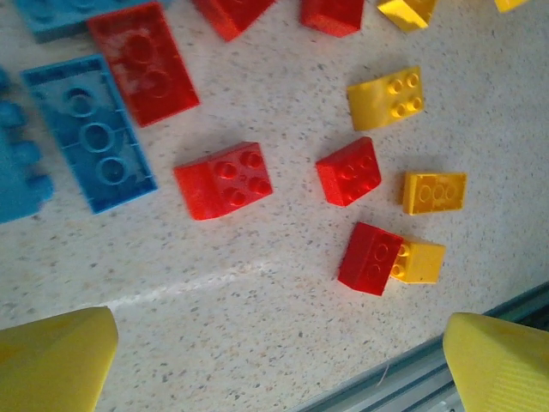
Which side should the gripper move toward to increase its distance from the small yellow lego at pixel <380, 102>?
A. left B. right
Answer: A
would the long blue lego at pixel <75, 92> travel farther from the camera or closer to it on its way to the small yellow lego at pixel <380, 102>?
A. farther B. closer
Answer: A
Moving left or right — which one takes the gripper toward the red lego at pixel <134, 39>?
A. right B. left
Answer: B
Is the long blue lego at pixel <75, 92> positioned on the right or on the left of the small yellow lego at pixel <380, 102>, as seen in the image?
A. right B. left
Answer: B
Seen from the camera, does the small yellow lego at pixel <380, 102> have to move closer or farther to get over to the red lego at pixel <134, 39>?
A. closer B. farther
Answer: A
